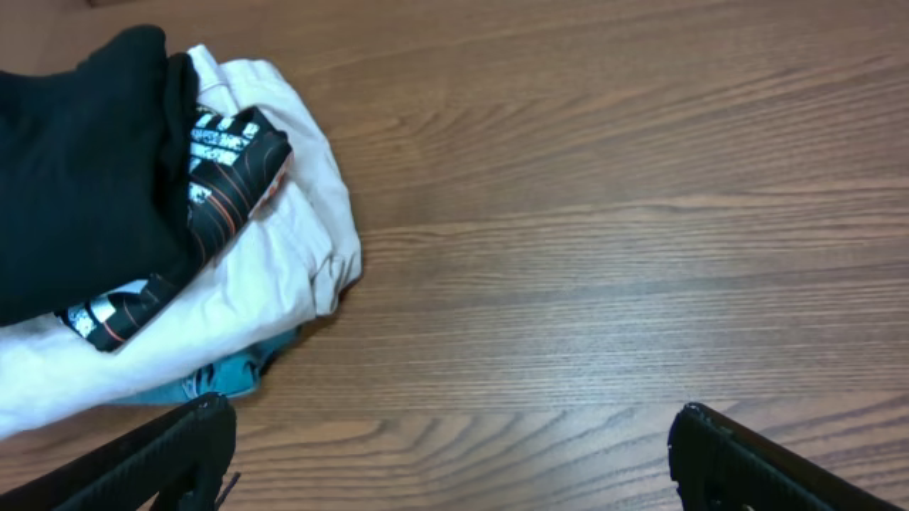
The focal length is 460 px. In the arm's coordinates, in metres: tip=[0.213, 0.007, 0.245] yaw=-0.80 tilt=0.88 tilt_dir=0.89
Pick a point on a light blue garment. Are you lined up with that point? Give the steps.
Light blue garment: at (229, 376)
Going straight down, the gripper lands at: (502, 447)
Gap right in the picture ~ -0.190 m
Gap up in the picture ~ 0.044 m
Picture right, in the arm's axes = (cos(yaw), sin(yaw)) = (cos(-0.80), sin(-0.80)) = (0.697, -0.717)
Picture up, in the arm's axes = (-sin(yaw), cos(yaw)) = (0.717, 0.697)
Move = gap right * picture right + gap up * picture up = -0.190 * (0.697, -0.717) + 0.044 * (0.717, 0.697) = (-0.101, 0.167) m
Goal = tip + move = (0.213, 0.007) + (-0.101, 0.167) = (0.112, 0.174) m
Distance to move = sqrt((-0.101)**2 + 0.167**2) = 0.195 m
Lined up (within 0.02 m)? 0.195 >= 0.02, so no
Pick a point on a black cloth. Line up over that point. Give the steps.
Black cloth: at (95, 121)
Going straight down, the gripper lands at: (502, 447)
Gap right in the picture ~ -0.252 m
Gap up in the picture ~ 0.191 m
Picture right, in the arm's axes = (cos(yaw), sin(yaw)) = (cos(-0.80), sin(-0.80)) = (0.697, -0.717)
Picture up, in the arm's axes = (-sin(yaw), cos(yaw)) = (0.717, 0.697)
Move = gap right * picture right + gap up * picture up = -0.252 * (0.697, -0.717) + 0.191 * (0.717, 0.697) = (-0.039, 0.314) m
Goal = tip + move = (0.213, 0.007) + (-0.039, 0.314) = (0.174, 0.321) m
Distance to move = sqrt((-0.039)**2 + 0.314**2) = 0.316 m
Lined up before the move (within 0.02 m)? 0.316 >= 0.02, so no
